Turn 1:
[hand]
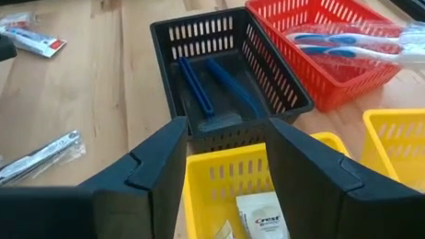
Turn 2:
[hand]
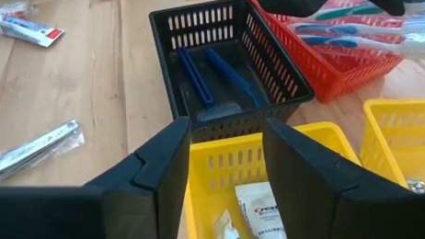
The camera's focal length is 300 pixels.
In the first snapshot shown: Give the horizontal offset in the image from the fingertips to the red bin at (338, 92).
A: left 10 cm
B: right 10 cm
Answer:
B
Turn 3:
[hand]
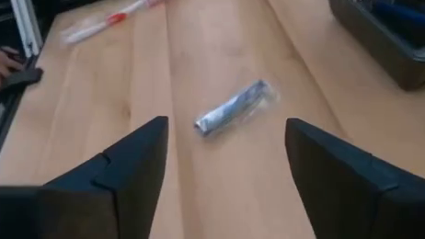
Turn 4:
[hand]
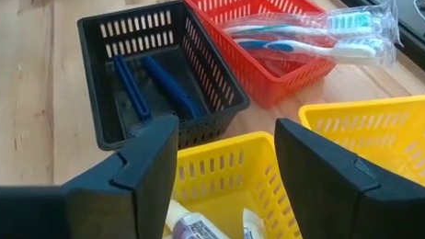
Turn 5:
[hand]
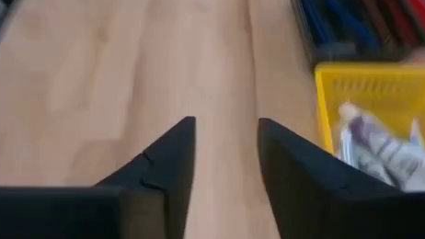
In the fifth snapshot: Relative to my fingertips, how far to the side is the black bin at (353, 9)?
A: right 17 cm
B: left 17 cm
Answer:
A
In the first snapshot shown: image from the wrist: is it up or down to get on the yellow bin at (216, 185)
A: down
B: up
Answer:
A
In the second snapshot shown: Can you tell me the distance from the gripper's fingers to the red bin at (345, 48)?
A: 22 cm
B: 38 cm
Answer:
A
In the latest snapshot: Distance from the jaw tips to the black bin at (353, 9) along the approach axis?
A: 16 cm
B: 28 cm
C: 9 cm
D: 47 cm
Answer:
B
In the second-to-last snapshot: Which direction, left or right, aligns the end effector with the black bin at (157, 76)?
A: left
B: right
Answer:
A
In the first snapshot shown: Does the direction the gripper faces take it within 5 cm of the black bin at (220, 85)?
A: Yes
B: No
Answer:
B
